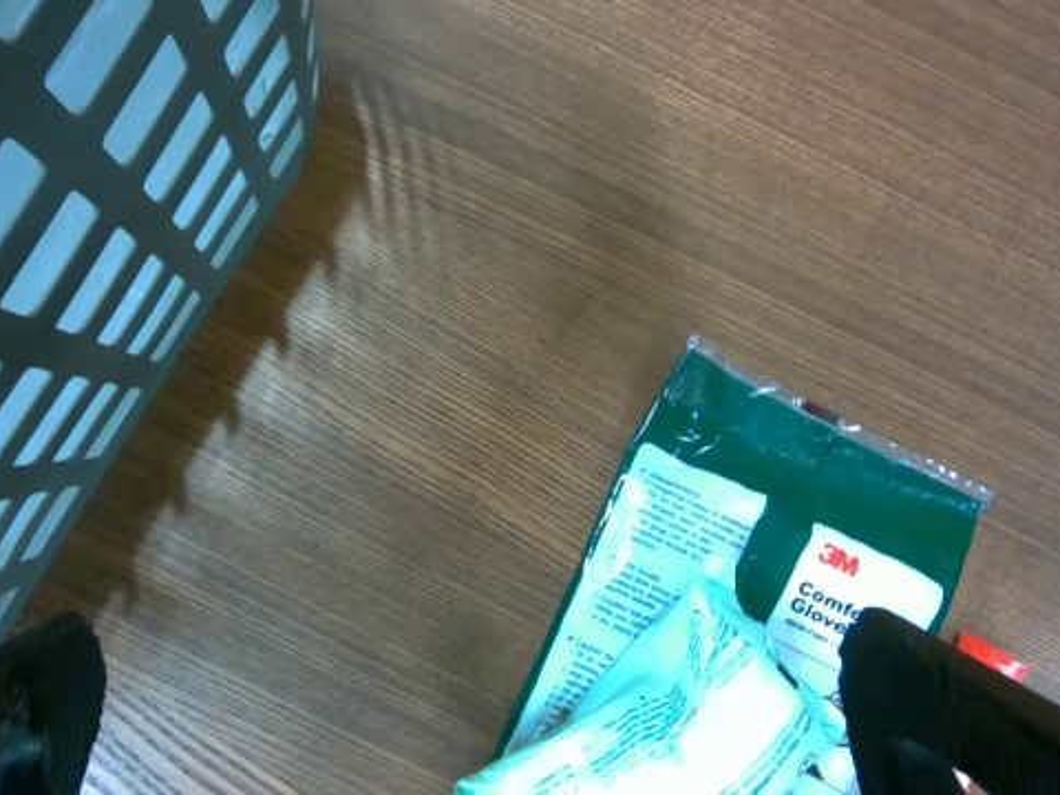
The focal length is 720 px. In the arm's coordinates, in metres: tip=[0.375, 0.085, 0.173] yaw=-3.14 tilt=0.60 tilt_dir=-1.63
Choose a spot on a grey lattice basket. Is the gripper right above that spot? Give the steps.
Grey lattice basket: at (36, 151)
Spot straight below the gripper: (456, 552)
Offset right in the image ≈ -0.074 m
Offset up in the image ≈ 0.078 m
Image right, in the arm's axes = (cos(yaw), sin(yaw)) = (cos(-3.14), sin(-3.14)) = (-1.000, -0.002)
Image up, in the arm's axes = (-sin(yaw), cos(yaw)) = (0.002, -1.000)
Move = offset right × image right + offset up × image up = -0.074 × (-1.000, -0.002) + 0.078 × (0.002, -1.000) = (0.074, -0.078) m
New position = tip + move = (0.375, 0.085) + (0.074, -0.078) = (0.449, 0.007) m
Distance to move = √(0.074² + (-0.078)²) = 0.108 m
Lined up (within 0.02 m)? 0.108 ≥ 0.02, so no
